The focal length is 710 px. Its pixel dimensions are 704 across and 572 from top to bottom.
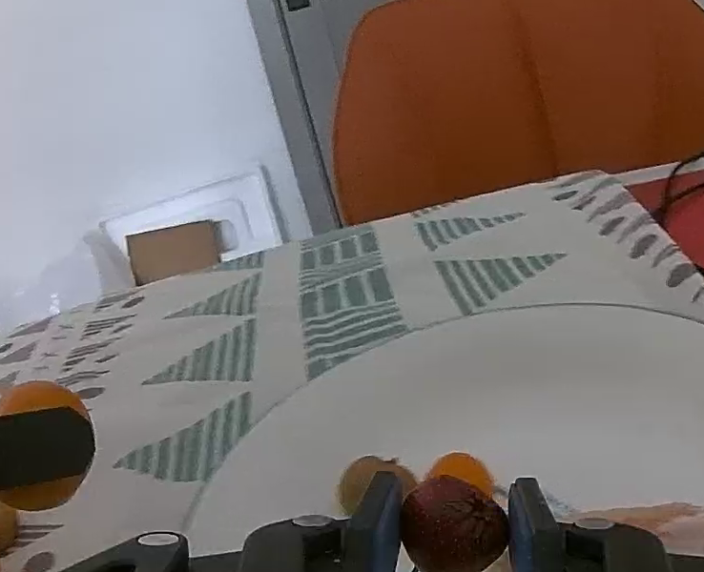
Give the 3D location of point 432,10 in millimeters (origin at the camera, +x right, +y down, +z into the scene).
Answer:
(84, -313, 766)

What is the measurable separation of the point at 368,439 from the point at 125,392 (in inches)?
7.74

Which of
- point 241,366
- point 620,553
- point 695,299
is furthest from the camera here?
point 241,366

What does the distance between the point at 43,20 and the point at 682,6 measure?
1.520m

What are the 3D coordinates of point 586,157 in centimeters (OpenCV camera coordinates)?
(26.0, -14.7, 76.3)

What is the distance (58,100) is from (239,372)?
157.1 cm

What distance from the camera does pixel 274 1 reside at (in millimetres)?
1595

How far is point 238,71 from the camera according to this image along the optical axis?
167.7 centimetres

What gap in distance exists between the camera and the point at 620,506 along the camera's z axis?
8.57 inches

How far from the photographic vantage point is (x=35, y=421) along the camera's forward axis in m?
0.153

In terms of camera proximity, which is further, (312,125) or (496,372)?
(312,125)

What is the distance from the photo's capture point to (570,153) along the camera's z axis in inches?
30.26

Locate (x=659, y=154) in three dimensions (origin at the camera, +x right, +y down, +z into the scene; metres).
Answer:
(0.337, -0.150, 0.730)

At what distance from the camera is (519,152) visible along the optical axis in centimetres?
76.6

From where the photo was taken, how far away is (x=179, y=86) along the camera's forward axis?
1.688m

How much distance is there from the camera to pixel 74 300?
168.5cm

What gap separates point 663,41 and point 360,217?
0.392 m

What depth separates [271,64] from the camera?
65.03 inches

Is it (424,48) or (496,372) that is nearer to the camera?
(496,372)

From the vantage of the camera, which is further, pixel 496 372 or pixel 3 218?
pixel 3 218

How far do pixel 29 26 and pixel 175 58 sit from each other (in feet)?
1.366

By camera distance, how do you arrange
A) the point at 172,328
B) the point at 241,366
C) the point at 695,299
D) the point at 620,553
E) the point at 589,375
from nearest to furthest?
the point at 620,553 < the point at 589,375 < the point at 695,299 < the point at 241,366 < the point at 172,328

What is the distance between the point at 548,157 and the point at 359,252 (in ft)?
1.180
